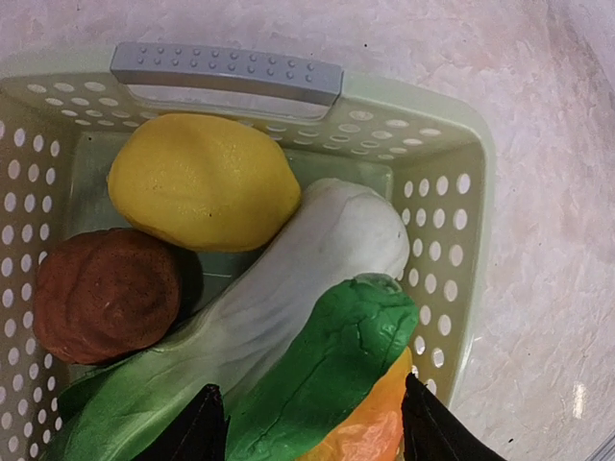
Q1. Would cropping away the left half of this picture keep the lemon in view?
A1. no

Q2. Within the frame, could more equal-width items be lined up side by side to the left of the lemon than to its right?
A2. no

